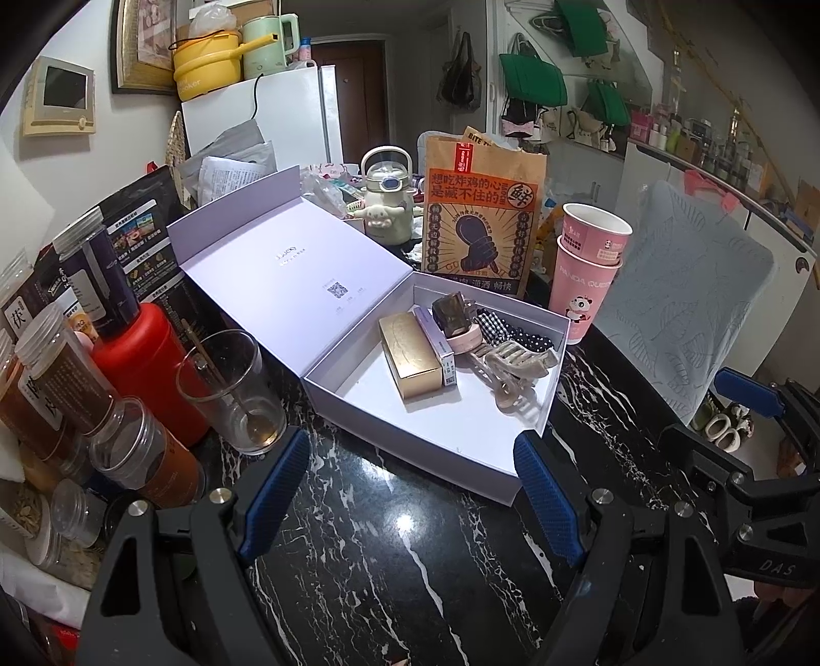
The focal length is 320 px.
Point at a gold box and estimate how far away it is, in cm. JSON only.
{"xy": [414, 363], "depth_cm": 32.2}
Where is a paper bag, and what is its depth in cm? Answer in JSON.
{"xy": [485, 192], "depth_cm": 34.5}
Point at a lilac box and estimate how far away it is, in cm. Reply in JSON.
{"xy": [308, 285], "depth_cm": 34.8}
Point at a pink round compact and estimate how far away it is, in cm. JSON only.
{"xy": [462, 343], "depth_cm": 34.8}
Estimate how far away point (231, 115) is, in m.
0.652
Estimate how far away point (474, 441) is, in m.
0.297
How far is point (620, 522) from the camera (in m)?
0.056
